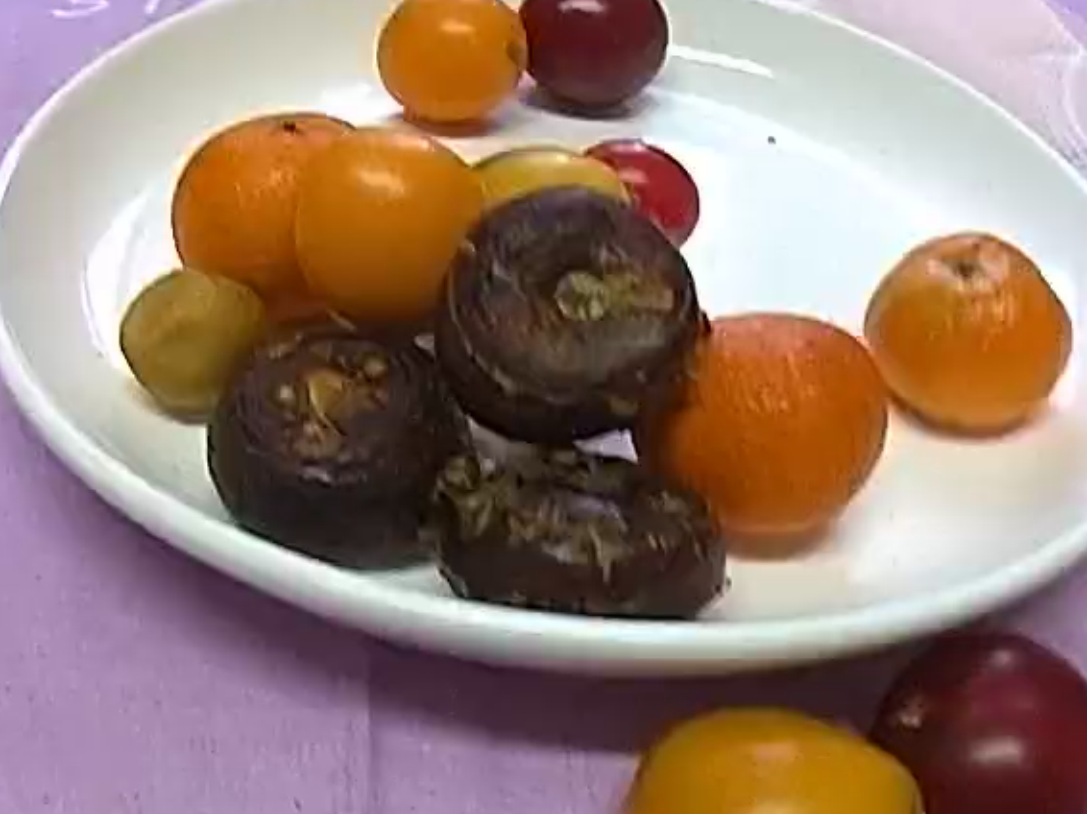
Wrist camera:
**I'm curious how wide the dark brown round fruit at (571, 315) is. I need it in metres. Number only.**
0.038

